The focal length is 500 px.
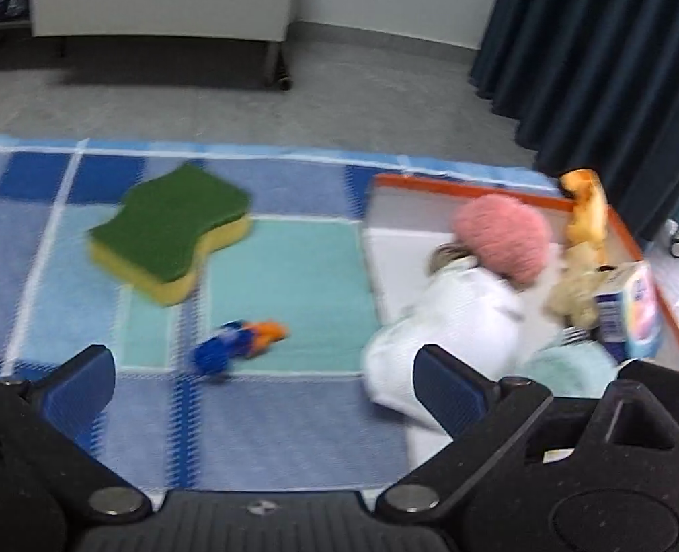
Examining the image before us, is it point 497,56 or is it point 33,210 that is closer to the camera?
point 33,210

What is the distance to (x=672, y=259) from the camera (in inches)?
47.19

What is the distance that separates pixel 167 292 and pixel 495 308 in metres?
0.192

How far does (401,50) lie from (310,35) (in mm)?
321

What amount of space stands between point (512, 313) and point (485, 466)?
0.244 meters

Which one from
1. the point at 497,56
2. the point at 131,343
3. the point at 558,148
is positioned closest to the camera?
the point at 131,343

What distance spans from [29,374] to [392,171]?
1.083 feet

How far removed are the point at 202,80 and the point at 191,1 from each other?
0.961ft

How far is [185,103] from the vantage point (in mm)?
1127

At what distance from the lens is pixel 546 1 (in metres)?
1.174

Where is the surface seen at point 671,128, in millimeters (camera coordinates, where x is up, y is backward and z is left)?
(290, -866, -720)

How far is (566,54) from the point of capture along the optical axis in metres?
1.143

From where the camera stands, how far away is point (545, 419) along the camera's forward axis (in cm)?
9.1

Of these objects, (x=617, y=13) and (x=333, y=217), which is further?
(x=617, y=13)

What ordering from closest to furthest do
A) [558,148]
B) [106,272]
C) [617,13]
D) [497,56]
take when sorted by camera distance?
[106,272] < [617,13] < [558,148] < [497,56]

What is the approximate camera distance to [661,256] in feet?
3.906

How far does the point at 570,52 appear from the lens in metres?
1.133

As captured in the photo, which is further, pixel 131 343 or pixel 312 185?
pixel 312 185

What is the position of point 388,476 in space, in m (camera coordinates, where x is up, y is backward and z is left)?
(-0.106, -0.251, -0.028)

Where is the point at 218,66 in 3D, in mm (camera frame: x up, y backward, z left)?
(581, -1279, 325)

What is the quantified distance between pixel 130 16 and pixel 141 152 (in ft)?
2.533

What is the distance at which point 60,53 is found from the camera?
116.3cm

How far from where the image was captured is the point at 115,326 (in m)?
0.270
